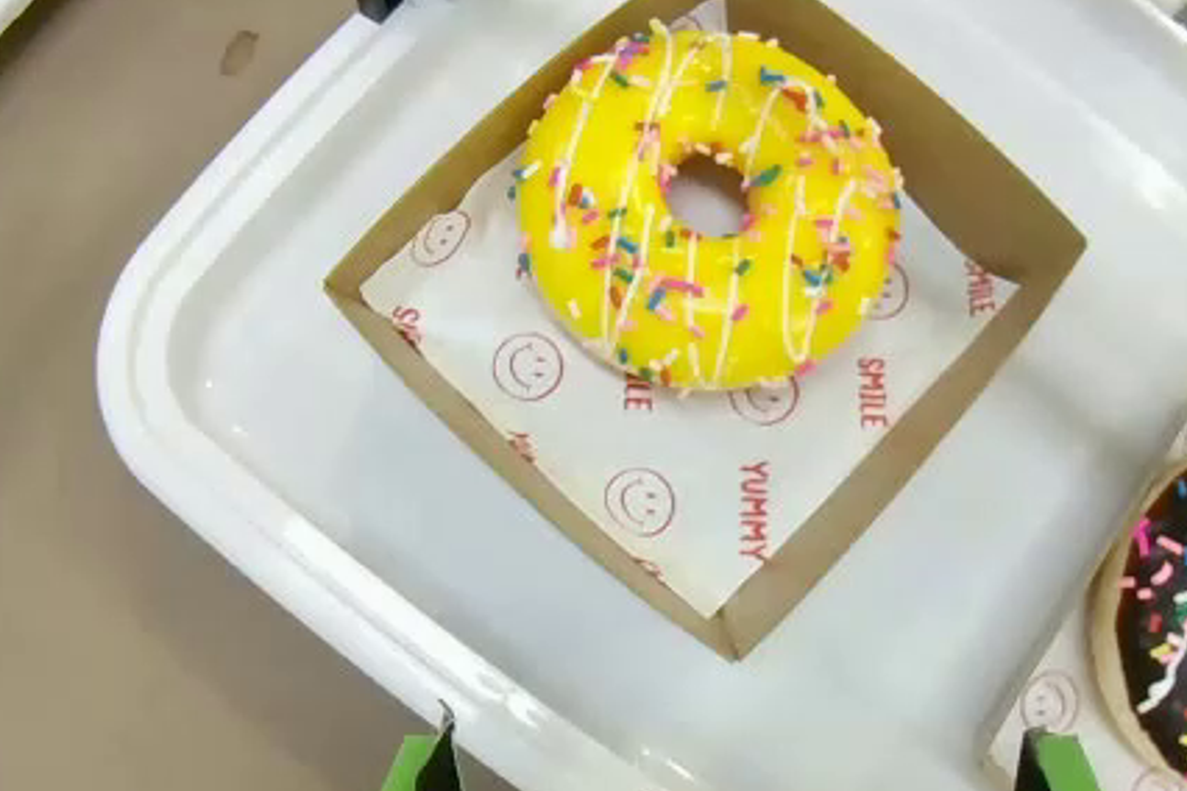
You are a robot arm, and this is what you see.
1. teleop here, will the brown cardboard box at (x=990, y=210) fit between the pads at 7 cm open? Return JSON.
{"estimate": false}
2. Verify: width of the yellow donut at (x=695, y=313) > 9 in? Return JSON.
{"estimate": false}
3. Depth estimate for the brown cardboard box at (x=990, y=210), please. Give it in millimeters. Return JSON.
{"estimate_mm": 252}
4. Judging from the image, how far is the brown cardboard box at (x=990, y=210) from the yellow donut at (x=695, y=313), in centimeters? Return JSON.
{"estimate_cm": 8.8}
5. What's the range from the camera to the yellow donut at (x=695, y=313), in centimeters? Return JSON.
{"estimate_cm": 22.4}
